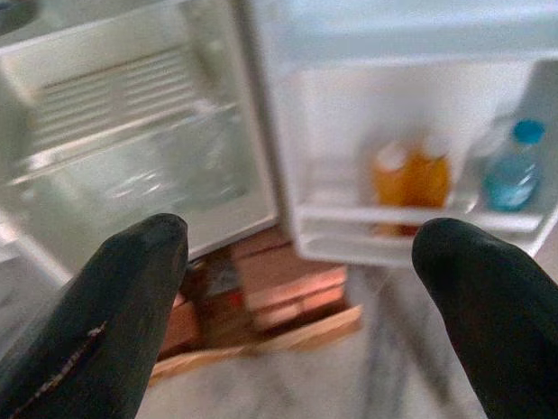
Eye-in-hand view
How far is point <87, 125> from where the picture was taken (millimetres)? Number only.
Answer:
591
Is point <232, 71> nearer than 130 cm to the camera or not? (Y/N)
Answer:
Y
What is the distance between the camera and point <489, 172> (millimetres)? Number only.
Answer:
494
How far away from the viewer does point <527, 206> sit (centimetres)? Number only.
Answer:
49.0
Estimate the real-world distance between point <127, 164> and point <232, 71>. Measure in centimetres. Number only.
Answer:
26.0
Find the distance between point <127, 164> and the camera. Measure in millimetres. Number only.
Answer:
657
